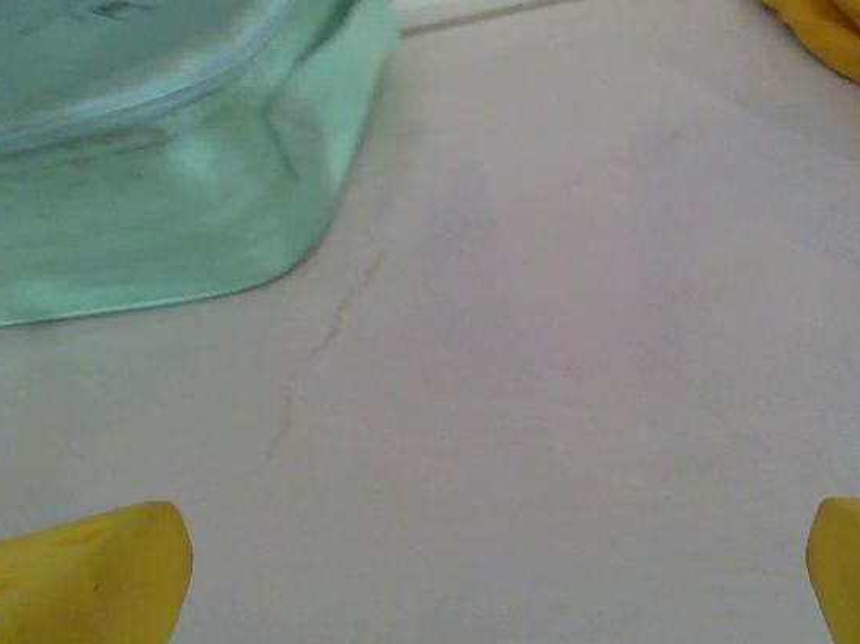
**Report fingertip-to-pale green lidded box at x=139, y=161 range.**
19 cm in a straight line.

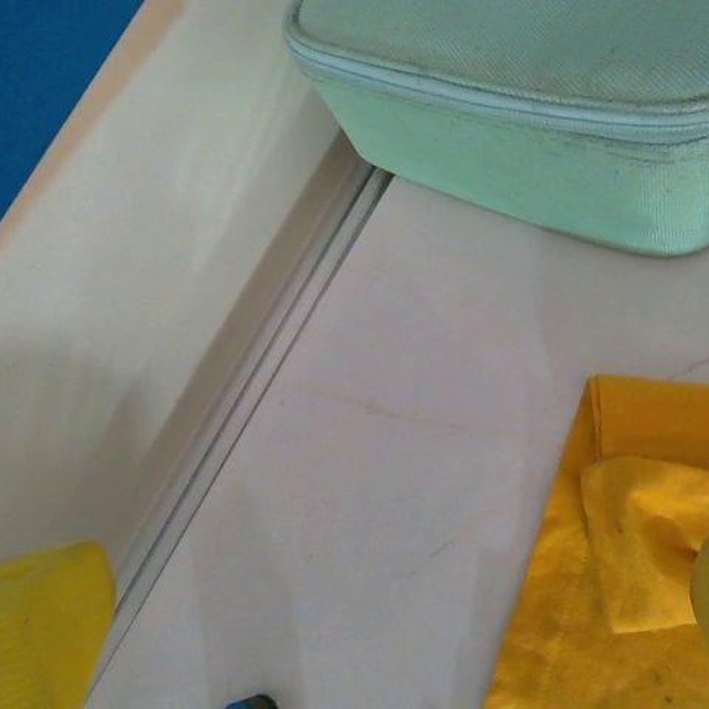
**Report fingertip-to-pale green lidded box at x=582, y=118 range.**
17 cm in a straight line.

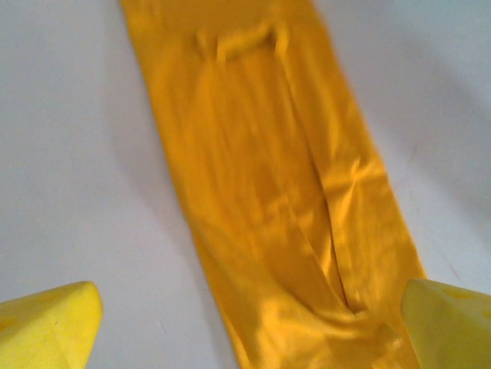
**Report fingertip-to-cloth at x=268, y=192 range.**
23 cm in a straight line.

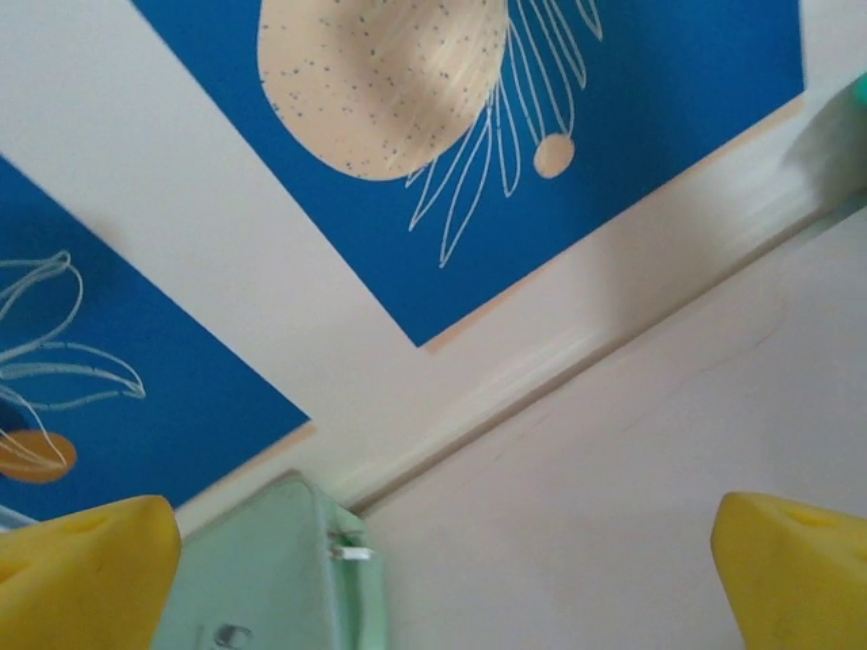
**Report fingertip-to-pale green box at x=264, y=569 range.**
45 cm in a straight line.

